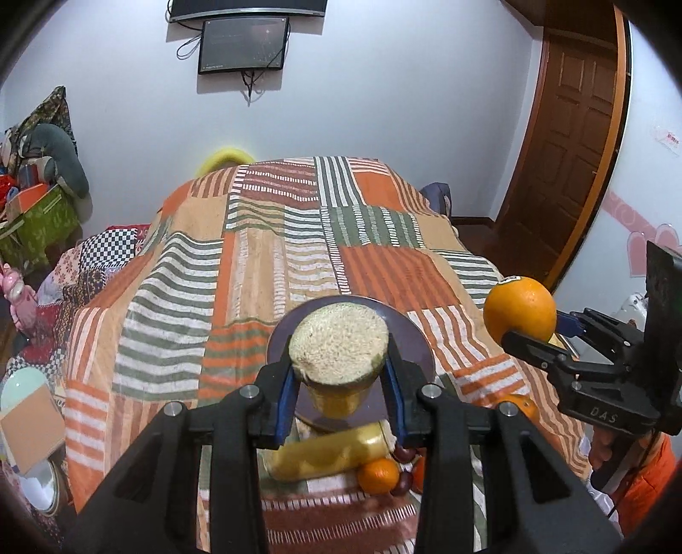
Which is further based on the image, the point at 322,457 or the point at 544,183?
the point at 544,183

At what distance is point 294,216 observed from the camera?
1.691 feet

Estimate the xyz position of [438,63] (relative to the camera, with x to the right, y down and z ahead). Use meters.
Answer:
(0.570, -1.247, 1.093)

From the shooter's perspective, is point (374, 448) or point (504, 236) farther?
point (504, 236)

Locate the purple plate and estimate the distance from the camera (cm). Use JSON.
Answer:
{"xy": [415, 341], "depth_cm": 31.3}

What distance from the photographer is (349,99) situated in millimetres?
1143

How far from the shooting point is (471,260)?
19.79 inches

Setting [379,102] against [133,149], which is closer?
[133,149]

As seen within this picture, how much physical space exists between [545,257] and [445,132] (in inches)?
47.23

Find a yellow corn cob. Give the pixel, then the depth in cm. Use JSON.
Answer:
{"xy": [340, 347], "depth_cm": 9.2}

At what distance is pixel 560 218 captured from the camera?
1.39 meters

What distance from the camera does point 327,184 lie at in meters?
0.62

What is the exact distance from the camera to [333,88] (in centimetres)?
107.9

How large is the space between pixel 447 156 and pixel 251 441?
73.86 inches

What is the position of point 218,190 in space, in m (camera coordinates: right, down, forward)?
(-0.259, -0.177, 0.487)

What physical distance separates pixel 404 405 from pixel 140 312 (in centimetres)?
33.1

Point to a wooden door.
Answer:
(571, 141)

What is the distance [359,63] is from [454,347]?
1364 millimetres

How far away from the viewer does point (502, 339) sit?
155mm

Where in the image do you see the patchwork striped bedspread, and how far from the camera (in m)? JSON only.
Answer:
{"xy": [264, 264], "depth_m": 0.391}

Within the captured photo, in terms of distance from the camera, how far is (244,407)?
0.07 metres
